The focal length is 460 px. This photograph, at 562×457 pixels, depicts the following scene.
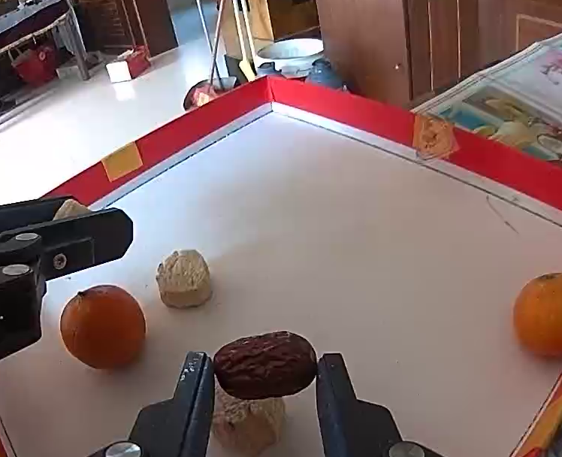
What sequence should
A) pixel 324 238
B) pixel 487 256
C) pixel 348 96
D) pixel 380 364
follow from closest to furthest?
pixel 380 364
pixel 487 256
pixel 324 238
pixel 348 96

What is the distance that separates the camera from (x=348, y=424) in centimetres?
8.6

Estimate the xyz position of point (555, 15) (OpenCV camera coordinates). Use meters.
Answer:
(0.764, -0.596, 1.023)

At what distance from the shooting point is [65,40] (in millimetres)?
3144

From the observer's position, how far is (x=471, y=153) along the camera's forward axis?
22.2 centimetres

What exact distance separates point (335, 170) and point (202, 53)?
3.11 metres

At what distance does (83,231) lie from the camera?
0.431 ft

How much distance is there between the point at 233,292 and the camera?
0.626ft

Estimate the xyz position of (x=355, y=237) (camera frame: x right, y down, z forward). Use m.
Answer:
(0.034, 0.004, 0.208)

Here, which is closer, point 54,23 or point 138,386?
point 138,386

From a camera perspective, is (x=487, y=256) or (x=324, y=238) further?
(x=324, y=238)

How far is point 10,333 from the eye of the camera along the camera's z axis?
0.247 feet

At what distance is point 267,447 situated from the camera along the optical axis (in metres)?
0.13

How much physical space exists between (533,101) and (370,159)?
0.16 metres

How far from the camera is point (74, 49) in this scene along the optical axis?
10.240 feet

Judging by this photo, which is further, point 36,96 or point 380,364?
point 36,96

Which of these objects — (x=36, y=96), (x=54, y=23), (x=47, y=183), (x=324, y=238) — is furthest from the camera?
(x=36, y=96)

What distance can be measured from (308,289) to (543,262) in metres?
0.10

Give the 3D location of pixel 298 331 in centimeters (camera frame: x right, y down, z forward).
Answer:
(0.7, 3.8, 17.1)

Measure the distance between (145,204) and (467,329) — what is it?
0.600 feet

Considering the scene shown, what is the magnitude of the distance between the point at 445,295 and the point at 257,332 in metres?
0.07

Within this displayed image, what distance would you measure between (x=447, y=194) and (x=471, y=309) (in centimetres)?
7.6

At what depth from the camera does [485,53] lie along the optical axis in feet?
4.24
